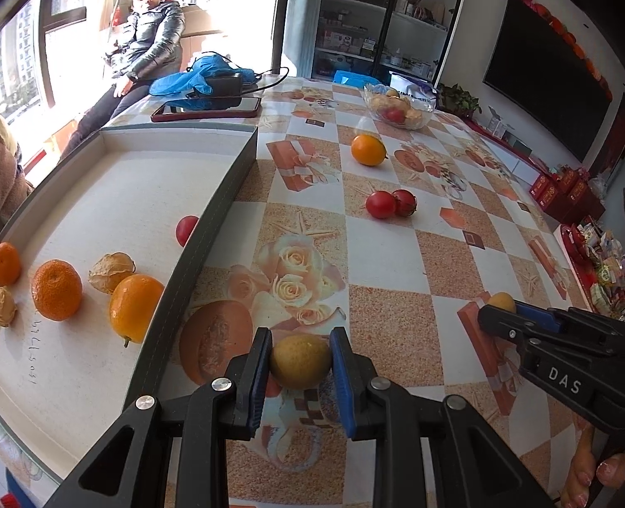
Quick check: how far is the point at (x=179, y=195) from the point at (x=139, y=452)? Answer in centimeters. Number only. 19.1
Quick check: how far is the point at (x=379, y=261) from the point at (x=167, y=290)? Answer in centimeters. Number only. 13.8
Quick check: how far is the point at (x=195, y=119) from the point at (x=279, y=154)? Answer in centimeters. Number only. 16.2
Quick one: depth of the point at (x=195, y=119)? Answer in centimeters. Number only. 29.6
